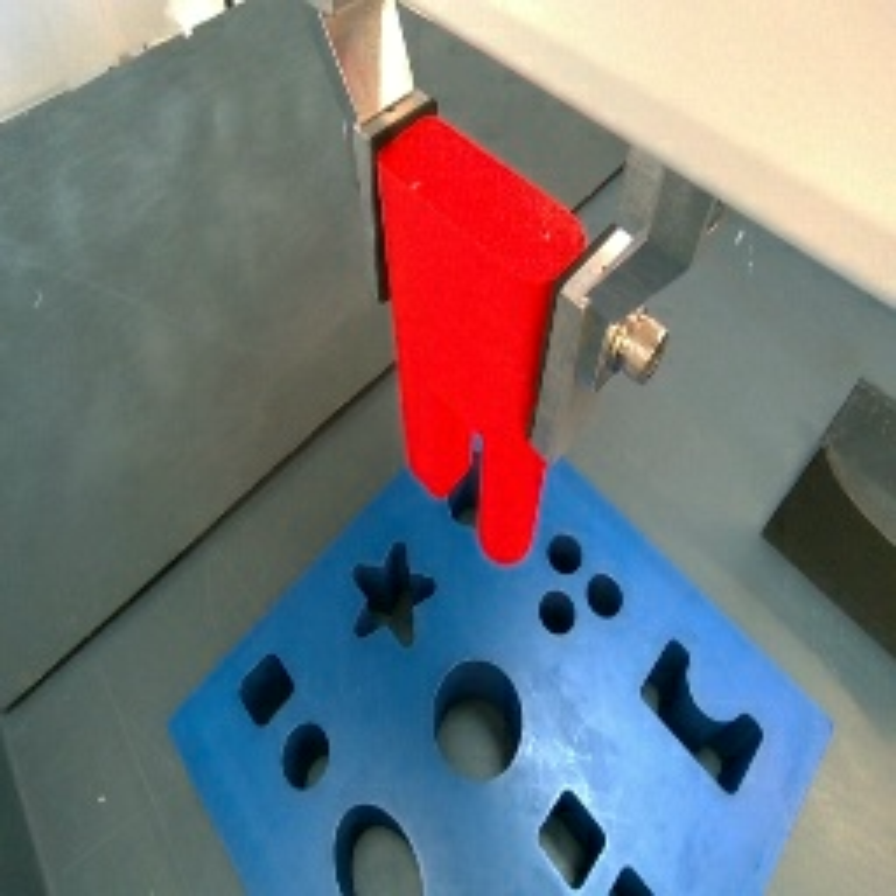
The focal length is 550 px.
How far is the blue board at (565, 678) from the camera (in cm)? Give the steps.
Real size ≈ 28.3 cm
Edges: (211, 678), (785, 678)
Apparent size = 785 - 211 = 574 px
Depth = focal length × real size / apparent size = 550 × 28.3 / 574 = 27.1 cm
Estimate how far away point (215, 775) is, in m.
0.253
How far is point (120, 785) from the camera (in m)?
0.298
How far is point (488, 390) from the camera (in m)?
0.136
